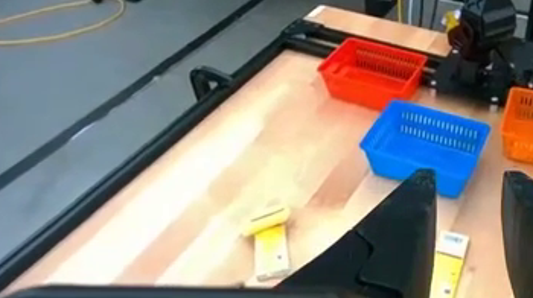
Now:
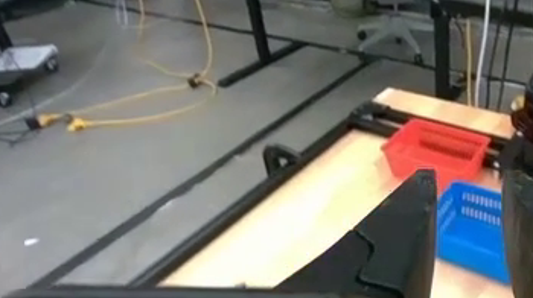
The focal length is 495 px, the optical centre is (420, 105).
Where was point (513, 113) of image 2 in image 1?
[449, 31]
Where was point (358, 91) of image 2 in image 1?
[284, 6]
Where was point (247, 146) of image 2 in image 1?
[167, 66]
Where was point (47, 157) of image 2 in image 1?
out of view
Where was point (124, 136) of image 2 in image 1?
[20, 58]
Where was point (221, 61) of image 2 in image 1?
out of view
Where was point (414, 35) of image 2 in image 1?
out of view
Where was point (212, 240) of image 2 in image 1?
[145, 169]
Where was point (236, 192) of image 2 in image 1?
[159, 115]
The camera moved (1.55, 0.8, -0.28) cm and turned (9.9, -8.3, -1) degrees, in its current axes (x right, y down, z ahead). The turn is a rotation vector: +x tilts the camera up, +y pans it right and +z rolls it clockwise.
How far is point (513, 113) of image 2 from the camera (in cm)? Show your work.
Same point in image 1: (449, 31)
Lens distortion: small
Corrected for the turn = (449, 31) rotated by (-9.9, 8.3, 1) degrees = (522, 118)
Shift in x = 522 - 513 = 9 px, too small to triangulate
Depth ≈ 81.7 cm
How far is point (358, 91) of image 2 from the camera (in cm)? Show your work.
Same point in image 1: (284, 6)
Lens distortion: small
Corrected for the turn = (284, 6) rotated by (-9.9, 8.3, 1) degrees = (362, 93)
Shift in x = 362 - 358 = 4 px, too small to triangulate
Depth ≈ 305.8 cm
